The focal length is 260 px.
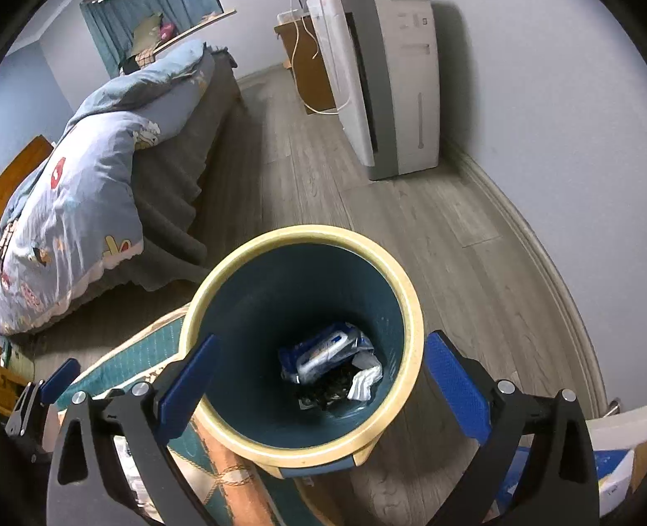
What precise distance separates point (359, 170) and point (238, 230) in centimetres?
41.1

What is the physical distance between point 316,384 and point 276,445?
217 millimetres

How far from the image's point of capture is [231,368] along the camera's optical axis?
303 millimetres

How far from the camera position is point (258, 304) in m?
0.344

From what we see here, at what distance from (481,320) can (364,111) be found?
1.752ft

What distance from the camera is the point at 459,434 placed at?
32.4 cm

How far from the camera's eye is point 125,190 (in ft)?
1.045

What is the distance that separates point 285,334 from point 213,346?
0.323 metres

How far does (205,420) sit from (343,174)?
0.729 m

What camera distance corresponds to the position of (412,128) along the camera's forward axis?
0.578 meters

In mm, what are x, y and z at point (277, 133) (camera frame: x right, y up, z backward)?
(-208, 595, -1050)

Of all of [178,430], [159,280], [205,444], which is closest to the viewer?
[178,430]

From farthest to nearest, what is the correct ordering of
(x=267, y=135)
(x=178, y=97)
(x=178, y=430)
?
(x=267, y=135) > (x=178, y=97) > (x=178, y=430)

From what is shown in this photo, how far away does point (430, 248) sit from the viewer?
0.546m

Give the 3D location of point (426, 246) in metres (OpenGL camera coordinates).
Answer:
(0.235, 0.038, -0.551)

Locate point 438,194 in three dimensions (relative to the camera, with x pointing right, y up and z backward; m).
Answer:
(0.311, 0.185, -0.628)

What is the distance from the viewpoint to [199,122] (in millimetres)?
782

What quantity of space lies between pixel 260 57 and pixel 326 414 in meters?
2.938

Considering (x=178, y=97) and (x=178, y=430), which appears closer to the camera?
(x=178, y=430)

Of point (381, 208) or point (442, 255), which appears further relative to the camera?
point (381, 208)

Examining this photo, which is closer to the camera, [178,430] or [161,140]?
[178,430]

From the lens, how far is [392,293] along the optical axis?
0.244m

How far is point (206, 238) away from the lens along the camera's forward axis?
0.747m
